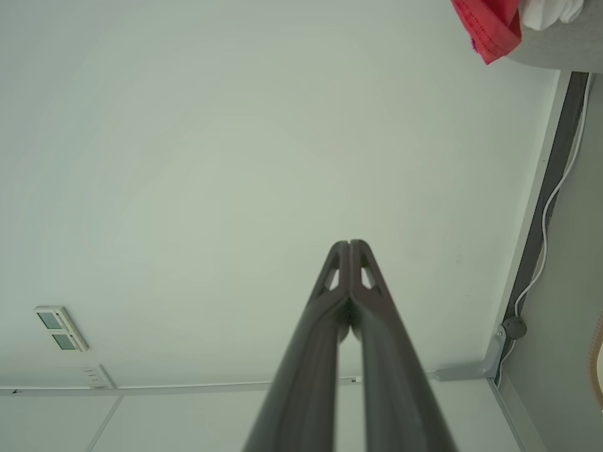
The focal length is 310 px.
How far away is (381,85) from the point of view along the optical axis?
541 mm

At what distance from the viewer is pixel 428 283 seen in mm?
740

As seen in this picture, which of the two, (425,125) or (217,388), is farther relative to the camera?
(217,388)

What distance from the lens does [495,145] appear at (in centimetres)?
56.9

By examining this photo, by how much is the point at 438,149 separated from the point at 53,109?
722mm

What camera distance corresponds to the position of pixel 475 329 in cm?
80.1

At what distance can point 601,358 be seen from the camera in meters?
0.366

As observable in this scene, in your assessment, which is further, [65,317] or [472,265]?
[65,317]

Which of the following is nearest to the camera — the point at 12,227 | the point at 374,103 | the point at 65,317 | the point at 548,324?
the point at 374,103

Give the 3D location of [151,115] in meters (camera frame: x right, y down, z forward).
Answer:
(-0.270, -0.201, 0.597)

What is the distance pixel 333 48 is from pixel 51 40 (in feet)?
1.544

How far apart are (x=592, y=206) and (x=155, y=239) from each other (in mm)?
884

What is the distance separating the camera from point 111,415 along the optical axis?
92.2 cm

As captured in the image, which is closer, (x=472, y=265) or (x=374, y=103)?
(x=374, y=103)

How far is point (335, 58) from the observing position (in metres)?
0.528

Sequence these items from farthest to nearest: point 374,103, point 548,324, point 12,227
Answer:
point 12,227 > point 548,324 > point 374,103

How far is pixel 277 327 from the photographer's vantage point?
84.1 centimetres

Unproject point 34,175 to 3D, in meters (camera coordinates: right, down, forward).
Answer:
(-0.534, -0.102, 0.673)

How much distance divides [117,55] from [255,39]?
0.235m

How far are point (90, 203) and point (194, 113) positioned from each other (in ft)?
1.009

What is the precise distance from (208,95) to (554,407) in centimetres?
98.7

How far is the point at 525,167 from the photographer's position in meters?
0.584

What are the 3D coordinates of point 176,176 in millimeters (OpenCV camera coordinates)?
(-245, -98, 652)
